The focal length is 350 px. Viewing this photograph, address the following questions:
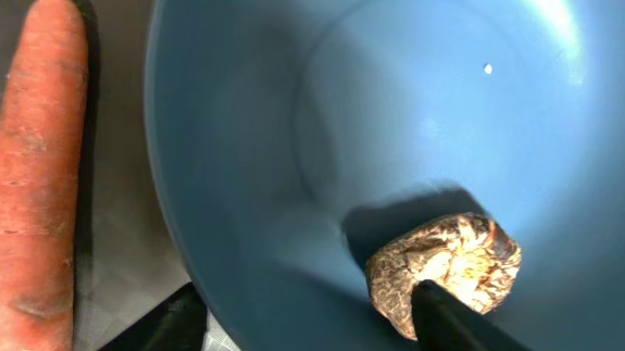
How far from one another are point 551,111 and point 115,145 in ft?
0.594

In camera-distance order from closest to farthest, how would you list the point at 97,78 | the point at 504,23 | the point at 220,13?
the point at 220,13 → the point at 97,78 → the point at 504,23

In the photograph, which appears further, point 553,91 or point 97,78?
point 553,91

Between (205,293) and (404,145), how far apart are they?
9.8 cm

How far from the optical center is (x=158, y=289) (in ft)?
0.419

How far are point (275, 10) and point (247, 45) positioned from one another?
17mm

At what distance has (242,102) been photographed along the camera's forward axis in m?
0.115

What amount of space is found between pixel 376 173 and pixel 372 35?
0.183ft

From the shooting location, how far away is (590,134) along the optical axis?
6.05 inches

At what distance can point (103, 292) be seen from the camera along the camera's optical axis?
124 mm

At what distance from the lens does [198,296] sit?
0.287 feet

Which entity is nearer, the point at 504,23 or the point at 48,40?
the point at 48,40

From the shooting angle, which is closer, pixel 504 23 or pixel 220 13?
pixel 220 13

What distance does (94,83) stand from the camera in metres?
0.122

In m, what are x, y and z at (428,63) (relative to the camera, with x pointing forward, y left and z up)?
(0.149, -0.049, 0.047)

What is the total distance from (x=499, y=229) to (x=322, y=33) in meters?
0.101

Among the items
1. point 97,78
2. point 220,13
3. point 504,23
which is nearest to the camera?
point 220,13

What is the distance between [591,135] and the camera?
15.3 cm

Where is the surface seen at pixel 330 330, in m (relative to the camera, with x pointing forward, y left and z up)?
(0.117, -0.006, -0.052)

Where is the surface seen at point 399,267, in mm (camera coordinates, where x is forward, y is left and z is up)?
(123, -30, -32)

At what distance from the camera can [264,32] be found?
0.117m

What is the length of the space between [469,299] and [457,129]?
7.0cm

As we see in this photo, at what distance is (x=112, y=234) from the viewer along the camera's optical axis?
4.88 inches
